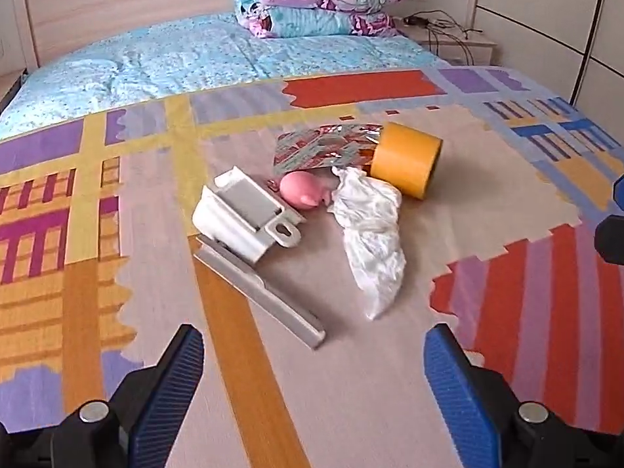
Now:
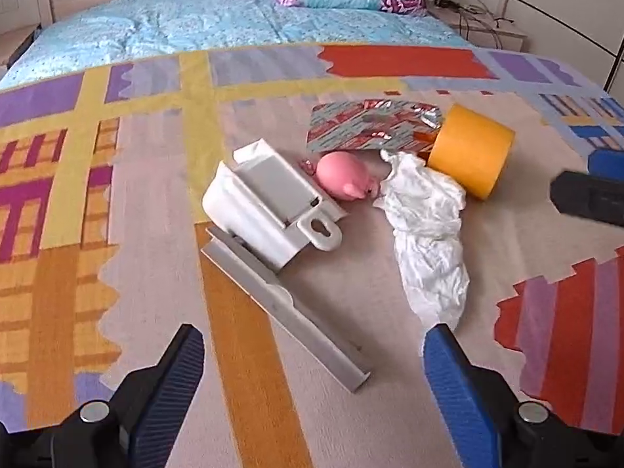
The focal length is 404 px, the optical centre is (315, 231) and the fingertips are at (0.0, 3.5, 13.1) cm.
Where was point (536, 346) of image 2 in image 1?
[468, 310]
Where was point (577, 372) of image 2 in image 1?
[509, 331]
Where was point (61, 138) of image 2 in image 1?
[71, 176]
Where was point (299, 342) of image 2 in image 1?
[271, 315]
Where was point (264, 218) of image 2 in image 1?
[240, 227]
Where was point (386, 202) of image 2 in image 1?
[335, 207]
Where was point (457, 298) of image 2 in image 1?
[394, 275]
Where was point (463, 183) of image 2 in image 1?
[398, 186]
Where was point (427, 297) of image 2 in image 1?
[369, 276]
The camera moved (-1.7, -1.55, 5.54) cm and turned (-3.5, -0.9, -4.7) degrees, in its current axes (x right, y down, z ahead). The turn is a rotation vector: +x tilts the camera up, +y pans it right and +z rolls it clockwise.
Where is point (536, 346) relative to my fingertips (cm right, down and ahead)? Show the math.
Match in image 1: (468, 310)
Lens distortion: too large to triangulate
Depth by eye ≈ 16.9 cm
Right of the camera ≈ 10.7 cm
Down from the camera ≈ 5.6 cm
Offset = (right, down, depth) - fingertips = (10.7, 5.6, 16.9) - (0.0, 3.5, 13.1) = (10.7, 2.1, 3.8) cm
Between the fingers? no
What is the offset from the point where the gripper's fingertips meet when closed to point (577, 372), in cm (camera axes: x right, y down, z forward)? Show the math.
Match in image 1: (509, 331)
Lens distortion: too large to triangulate
Depth by eye ≈ 16.0 cm
Right of the camera ≈ 13.0 cm
Down from the camera ≈ 7.0 cm
Offset = (right, down, depth) - fingertips = (13.0, 7.0, 16.0) - (0.0, 3.5, 13.1) = (13.0, 3.5, 2.9) cm
Between the fingers? no
